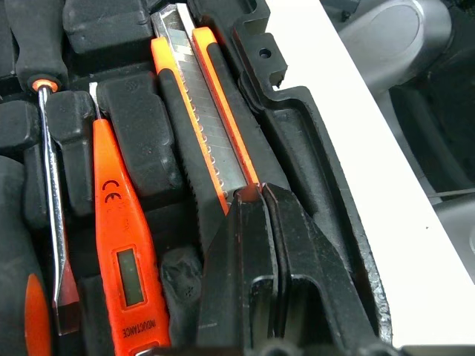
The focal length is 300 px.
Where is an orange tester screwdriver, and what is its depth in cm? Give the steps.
Pixel: (119, 244)
Opposite edges: (96, 222), (143, 213)
Apparent size = √((143 - 96)² + (222 - 213)²) = 48 px
Physical size ≈ 1.4 cm
Depth = focal length · physical size / apparent size = 300 · 1.4 / 48 = 8.8 cm
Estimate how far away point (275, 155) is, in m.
0.11
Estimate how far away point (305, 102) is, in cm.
10.7
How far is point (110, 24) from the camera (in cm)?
12.1
